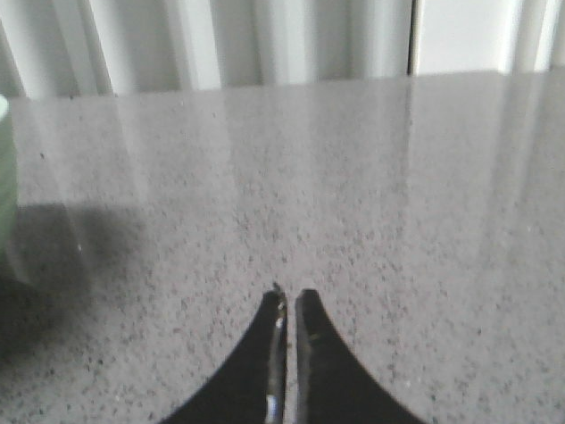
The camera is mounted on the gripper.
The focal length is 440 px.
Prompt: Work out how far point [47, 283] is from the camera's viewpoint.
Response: around 25.5 cm

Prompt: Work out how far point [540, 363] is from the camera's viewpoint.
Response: around 18.3 cm

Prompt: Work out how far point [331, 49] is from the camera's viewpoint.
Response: around 61.1 cm

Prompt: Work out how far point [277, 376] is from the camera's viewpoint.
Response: around 7.7 cm

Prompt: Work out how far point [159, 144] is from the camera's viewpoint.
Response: around 44.6 cm

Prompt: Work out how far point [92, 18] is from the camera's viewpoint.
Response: around 59.7 cm

